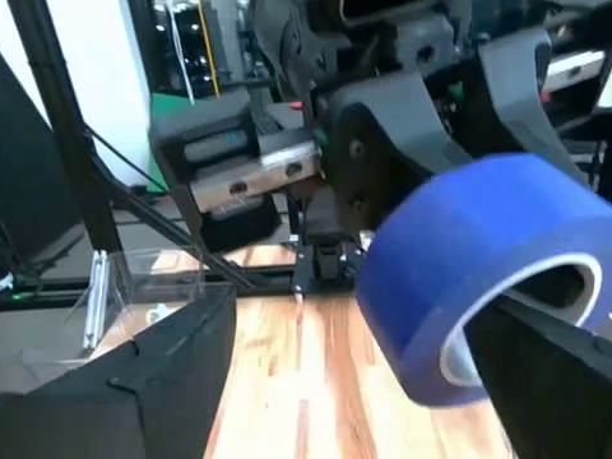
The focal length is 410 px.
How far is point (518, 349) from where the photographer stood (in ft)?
0.267

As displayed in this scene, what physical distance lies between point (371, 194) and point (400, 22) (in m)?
0.061

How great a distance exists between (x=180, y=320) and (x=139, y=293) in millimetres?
694

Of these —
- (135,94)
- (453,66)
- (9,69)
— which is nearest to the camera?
(453,66)

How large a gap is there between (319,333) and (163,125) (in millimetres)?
521

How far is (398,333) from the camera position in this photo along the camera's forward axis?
0.281 ft

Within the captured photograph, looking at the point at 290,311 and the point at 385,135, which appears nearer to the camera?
the point at 385,135

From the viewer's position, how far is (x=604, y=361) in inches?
2.55

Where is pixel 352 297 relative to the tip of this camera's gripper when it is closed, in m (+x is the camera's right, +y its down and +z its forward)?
(0.064, 0.094, 0.572)

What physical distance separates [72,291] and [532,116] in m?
0.820

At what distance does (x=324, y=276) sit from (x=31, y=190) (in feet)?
9.318

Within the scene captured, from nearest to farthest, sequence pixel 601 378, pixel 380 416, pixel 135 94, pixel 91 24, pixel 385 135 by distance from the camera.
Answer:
pixel 601 378, pixel 385 135, pixel 380 416, pixel 91 24, pixel 135 94

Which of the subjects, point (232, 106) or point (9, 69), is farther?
point (9, 69)

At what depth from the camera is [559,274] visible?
9.6 cm

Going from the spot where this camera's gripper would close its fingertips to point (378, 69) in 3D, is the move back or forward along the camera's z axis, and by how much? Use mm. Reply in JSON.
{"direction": "forward", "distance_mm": 39}

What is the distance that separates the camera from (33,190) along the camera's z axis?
2829 mm

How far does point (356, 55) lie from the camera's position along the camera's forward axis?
0.149m

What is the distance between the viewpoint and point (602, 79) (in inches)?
6.78

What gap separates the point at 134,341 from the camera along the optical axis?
0.244 feet

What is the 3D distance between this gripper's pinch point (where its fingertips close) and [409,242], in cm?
2.8

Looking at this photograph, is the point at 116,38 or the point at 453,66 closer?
the point at 453,66

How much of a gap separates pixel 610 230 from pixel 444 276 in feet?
0.118

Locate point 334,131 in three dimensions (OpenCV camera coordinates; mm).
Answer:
(9, -30, 126)

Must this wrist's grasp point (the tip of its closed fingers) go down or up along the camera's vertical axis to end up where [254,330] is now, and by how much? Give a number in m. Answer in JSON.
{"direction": "down", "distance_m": 0.136}

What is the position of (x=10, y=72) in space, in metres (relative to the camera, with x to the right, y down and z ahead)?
(-1.971, -1.051, 2.789)

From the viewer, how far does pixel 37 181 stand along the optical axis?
2.867m

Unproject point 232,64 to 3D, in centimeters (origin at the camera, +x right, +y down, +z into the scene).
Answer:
(-59.2, -133.8, 336.2)
